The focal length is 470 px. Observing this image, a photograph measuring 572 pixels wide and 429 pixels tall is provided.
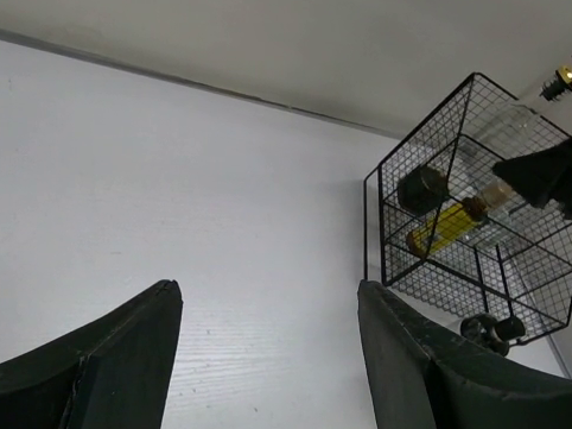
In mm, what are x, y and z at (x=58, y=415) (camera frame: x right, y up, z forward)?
(-34, -30, 68)

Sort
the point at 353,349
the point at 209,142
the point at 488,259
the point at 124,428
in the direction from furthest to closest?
the point at 488,259 > the point at 209,142 > the point at 353,349 > the point at 124,428

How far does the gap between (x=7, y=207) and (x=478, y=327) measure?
0.51 m

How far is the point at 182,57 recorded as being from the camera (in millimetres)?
650

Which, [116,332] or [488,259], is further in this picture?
[488,259]

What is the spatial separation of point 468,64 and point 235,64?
41.4 centimetres

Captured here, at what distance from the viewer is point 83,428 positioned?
0.08m

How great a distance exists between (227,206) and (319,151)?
21.9 centimetres

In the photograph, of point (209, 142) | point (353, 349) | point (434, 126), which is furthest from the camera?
point (434, 126)

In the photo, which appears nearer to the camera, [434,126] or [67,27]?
[67,27]

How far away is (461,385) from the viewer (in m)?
0.06

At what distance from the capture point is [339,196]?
2.286 feet

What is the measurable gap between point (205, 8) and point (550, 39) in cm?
60.4

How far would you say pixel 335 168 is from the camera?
2.386 ft

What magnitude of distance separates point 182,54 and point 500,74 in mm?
580

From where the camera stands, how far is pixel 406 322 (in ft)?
0.34

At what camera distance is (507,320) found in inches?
20.23

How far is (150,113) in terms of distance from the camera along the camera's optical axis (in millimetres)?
594

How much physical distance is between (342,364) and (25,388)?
50.1cm

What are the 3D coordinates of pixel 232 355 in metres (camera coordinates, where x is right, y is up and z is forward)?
(-0.055, -0.144, 0.467)

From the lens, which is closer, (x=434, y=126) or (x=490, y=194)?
(x=490, y=194)

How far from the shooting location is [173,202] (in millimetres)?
536

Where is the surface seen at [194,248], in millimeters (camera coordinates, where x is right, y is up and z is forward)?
(-102, -38, 515)
